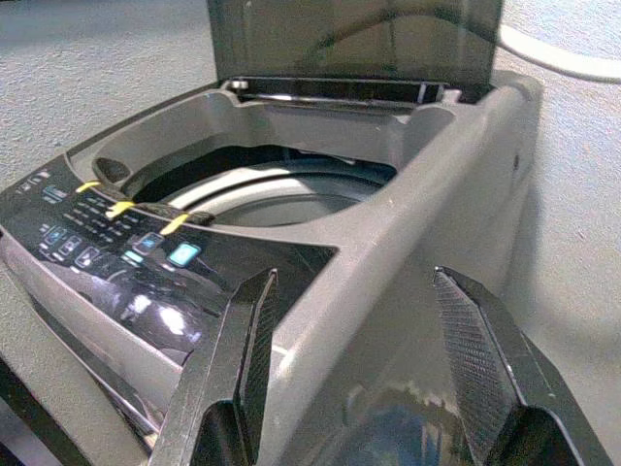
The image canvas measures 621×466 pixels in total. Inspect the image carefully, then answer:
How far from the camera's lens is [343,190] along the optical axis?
1.914 feet

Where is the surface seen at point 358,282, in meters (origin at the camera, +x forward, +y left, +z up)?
(0.197, -0.024, -0.026)

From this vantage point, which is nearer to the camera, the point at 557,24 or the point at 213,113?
the point at 557,24

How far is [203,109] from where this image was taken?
1.909 ft

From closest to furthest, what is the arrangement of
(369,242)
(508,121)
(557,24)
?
(369,242), (508,121), (557,24)

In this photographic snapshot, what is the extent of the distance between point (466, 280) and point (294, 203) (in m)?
0.527

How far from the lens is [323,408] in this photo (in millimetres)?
171

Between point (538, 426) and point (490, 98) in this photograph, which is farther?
point (490, 98)

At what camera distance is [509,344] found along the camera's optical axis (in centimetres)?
7.7

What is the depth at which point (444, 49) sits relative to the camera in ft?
1.305

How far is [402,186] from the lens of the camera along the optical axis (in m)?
0.259

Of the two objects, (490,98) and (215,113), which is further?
(215,113)

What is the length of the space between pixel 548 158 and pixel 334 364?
18.84 inches

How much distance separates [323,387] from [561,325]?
1.946 ft

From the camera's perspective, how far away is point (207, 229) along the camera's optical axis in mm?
264

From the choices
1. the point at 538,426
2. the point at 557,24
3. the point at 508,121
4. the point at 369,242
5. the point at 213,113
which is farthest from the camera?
the point at 213,113

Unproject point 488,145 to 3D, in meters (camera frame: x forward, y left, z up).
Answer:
(0.317, -0.143, 0.068)

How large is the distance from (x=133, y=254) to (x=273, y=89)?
36.5 cm

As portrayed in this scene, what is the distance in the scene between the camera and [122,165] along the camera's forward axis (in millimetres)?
492

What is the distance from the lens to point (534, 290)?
607mm

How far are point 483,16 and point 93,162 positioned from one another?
428mm

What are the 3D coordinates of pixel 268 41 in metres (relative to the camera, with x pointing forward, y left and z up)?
(0.538, 0.059, 0.259)

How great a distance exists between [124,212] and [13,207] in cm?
14.6
